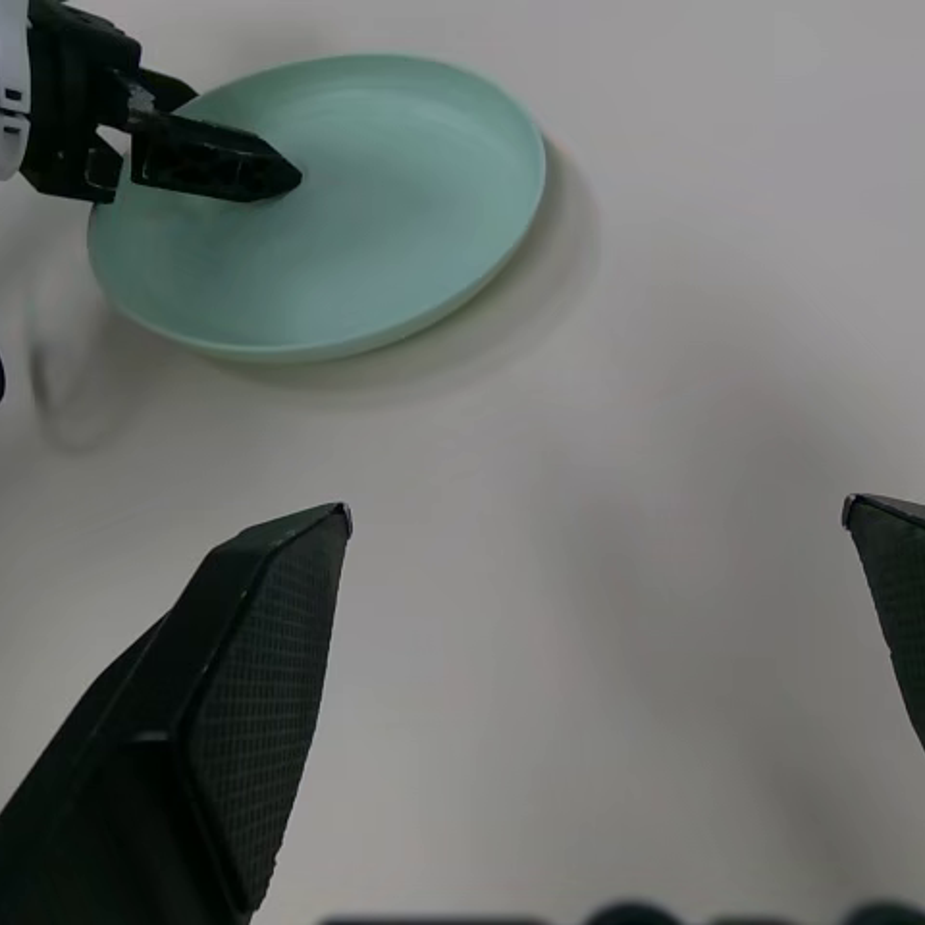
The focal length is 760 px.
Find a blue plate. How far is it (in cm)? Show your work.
Pixel: (415, 203)
Opposite edges: (93, 266), (544, 154)
Size in pixels = √((544 - 93)² + (266 - 154)²) = 465 px
True size ≈ 18.5 cm
Distance = focal length · true size / size in pixels = 760 · 18.5 / 465 = 30.2 cm
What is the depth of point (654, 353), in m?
0.280
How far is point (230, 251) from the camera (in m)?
0.318
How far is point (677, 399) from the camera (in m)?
0.269
